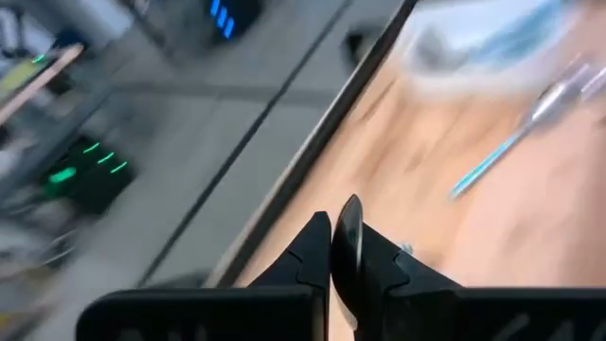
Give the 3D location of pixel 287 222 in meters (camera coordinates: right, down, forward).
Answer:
(-0.026, 0.069, 0.434)

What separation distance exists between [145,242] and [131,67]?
310.0 cm

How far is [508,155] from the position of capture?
0.356 m

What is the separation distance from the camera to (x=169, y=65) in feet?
11.662

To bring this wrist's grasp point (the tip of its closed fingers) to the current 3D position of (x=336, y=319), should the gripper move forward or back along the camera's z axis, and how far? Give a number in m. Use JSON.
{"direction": "forward", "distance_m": 0.219}

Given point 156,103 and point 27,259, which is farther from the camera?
point 156,103

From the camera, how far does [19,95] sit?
6.277ft

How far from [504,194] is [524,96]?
15.2 cm

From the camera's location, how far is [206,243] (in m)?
1.648

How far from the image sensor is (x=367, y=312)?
71 mm

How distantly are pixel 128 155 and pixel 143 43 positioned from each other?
8.292 feet

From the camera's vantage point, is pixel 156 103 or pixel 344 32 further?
pixel 156 103

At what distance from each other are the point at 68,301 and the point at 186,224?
2.872 ft

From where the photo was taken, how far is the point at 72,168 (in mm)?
2134

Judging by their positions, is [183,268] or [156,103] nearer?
[183,268]

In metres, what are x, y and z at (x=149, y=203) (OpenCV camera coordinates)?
(-1.084, 0.205, 2.109)

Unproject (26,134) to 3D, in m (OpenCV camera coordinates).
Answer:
(-2.036, -0.280, 2.208)

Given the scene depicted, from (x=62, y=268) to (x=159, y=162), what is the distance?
959mm

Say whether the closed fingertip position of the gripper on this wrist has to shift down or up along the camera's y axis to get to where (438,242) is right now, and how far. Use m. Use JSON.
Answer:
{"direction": "down", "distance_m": 0.055}

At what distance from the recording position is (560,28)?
1.228 feet

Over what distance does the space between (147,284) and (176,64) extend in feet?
8.741

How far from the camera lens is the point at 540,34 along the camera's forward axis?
397 mm

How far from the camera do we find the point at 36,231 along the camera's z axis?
228.6cm

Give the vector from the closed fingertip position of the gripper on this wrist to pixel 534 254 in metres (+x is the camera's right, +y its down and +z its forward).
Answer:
(0.206, 0.058, 0.178)

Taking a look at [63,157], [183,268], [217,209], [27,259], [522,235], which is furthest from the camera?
[27,259]

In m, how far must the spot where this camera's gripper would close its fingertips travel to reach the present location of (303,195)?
0.342

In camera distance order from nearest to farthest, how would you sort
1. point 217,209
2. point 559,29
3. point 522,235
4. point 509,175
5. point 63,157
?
point 522,235, point 509,175, point 559,29, point 217,209, point 63,157
